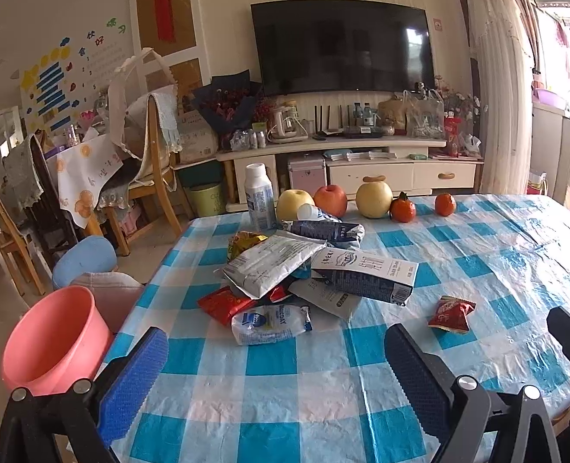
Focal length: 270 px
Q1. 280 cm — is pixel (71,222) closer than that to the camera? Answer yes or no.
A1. yes

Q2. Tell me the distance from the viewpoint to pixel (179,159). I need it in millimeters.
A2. approximately 1625 mm

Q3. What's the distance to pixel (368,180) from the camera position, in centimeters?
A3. approximately 153.1 cm

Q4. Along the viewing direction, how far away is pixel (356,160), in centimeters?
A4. approximately 151.8 cm

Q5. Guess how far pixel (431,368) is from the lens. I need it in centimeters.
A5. approximately 7.0 cm

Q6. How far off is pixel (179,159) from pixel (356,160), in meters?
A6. approximately 1.126 m

